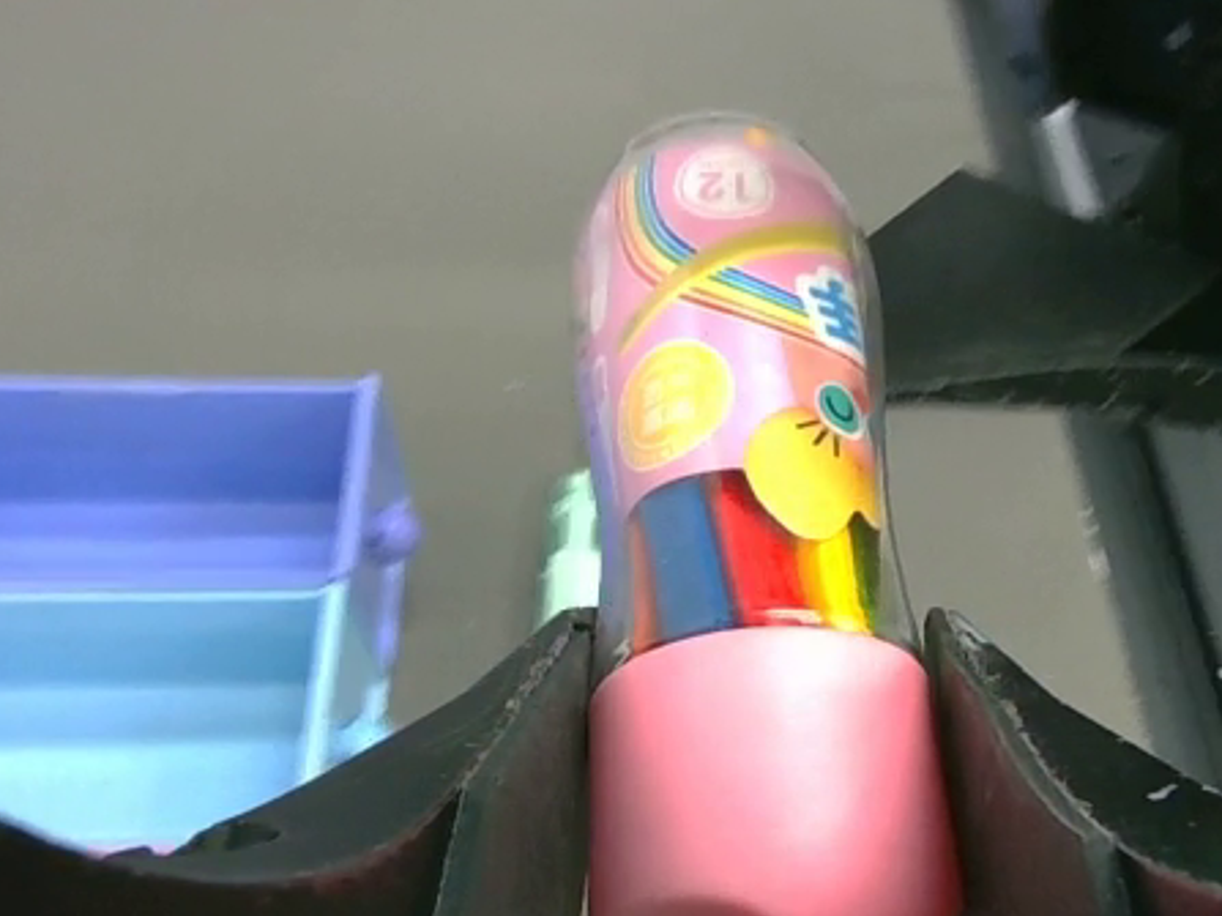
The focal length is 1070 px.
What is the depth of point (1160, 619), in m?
0.437
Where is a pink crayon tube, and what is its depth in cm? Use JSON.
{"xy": [772, 821], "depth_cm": 10.6}
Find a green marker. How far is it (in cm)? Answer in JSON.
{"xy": [575, 556], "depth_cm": 40.0}
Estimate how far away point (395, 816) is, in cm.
8.0
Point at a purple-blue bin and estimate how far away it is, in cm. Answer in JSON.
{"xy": [176, 507], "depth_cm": 39.6}
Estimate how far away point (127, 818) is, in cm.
33.9
